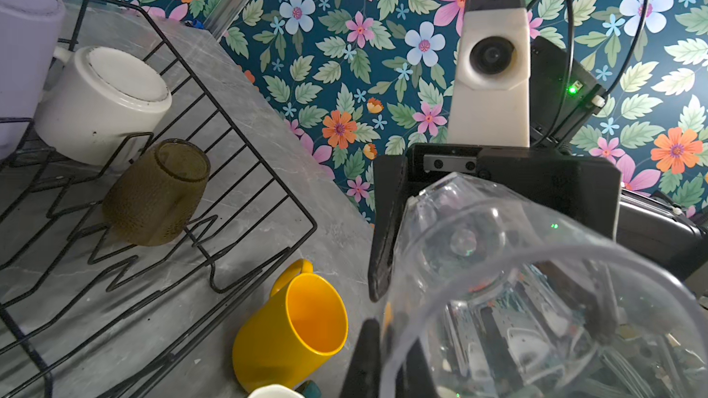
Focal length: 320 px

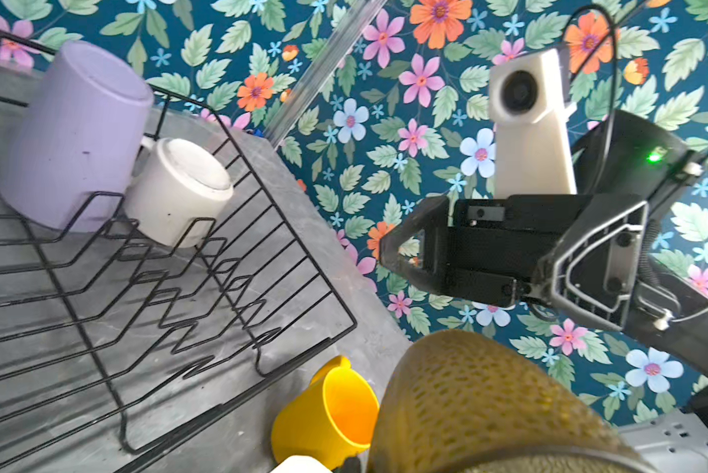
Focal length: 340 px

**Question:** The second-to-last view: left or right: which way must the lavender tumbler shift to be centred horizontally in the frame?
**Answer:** Right.

